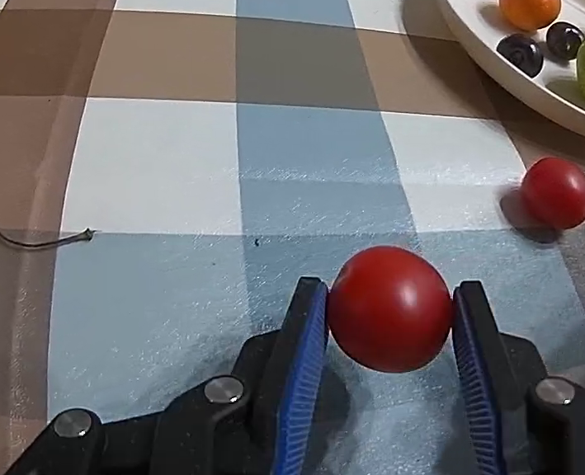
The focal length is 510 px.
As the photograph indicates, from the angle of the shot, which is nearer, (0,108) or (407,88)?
(0,108)

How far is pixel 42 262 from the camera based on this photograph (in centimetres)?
15.7

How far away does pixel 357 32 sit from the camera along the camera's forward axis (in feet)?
0.827

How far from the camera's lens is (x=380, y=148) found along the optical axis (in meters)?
0.210

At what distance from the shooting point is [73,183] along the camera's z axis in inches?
6.89

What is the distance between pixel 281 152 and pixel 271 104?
2.6 centimetres

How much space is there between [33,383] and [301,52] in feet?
0.612

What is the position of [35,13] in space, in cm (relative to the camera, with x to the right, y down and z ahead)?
(-13.8, -10.6, 21.9)

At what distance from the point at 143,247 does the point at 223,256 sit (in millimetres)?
28

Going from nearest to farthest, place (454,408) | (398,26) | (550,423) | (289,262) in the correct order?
1. (550,423)
2. (454,408)
3. (289,262)
4. (398,26)

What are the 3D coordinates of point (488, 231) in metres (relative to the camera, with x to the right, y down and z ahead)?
(0.079, -0.001, 0.195)

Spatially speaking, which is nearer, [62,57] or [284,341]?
[284,341]

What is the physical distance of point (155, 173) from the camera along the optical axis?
0.603 ft

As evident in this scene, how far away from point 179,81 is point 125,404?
0.136 meters

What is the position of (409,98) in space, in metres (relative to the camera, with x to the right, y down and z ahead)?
(0.055, -0.066, 0.231)

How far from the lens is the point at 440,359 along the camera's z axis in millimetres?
163

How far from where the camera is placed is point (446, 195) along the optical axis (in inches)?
7.95

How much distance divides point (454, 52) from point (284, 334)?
219 millimetres

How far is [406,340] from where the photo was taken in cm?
11.2

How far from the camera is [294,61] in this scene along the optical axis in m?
0.231

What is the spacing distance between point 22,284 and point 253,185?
92mm

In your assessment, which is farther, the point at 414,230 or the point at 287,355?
the point at 414,230

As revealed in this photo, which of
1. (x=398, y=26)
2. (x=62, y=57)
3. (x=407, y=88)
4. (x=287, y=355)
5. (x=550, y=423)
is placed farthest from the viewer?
(x=398, y=26)
